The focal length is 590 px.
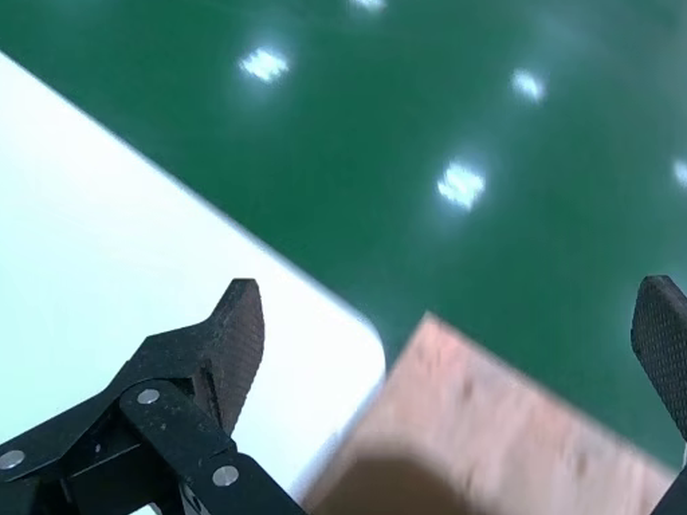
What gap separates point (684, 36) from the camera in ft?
2.102

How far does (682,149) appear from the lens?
21.58 inches

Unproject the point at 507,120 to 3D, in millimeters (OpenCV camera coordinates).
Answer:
(154, -129, 536)

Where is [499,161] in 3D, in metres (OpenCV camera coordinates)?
(0.140, -0.086, 0.511)

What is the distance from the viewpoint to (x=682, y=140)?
1.817 feet

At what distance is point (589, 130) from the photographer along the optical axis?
1.782 feet

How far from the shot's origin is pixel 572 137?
1.751 ft

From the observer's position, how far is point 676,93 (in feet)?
1.931

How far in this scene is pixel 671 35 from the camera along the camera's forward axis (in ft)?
2.093

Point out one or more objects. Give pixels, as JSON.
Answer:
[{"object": "plywood board", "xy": [487, 435]}]

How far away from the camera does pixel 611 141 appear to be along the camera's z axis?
0.539m
